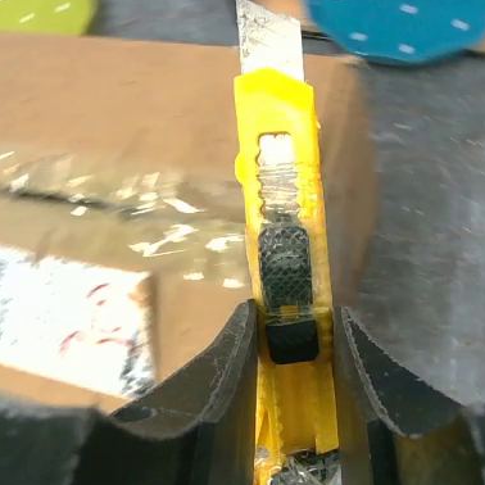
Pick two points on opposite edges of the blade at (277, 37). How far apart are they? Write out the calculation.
Actual span ≈ 1.7 cm
Opposite edges: (239, 40), (301, 36)
Span in pixels = √((301 - 239)² + (40 - 36)²) = 62 px
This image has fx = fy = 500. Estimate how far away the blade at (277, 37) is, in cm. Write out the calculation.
Distance from the camera = focal length · actual span / span in pixels = 500 · 1.7 / 62 = 13.7 cm
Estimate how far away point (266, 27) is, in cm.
13.9
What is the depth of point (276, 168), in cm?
13.9
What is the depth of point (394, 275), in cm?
39.1
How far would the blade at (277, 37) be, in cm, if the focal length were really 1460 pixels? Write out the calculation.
Distance from the camera = focal length · actual span / span in pixels = 1460 · 1.7 / 62 = 40.0 cm
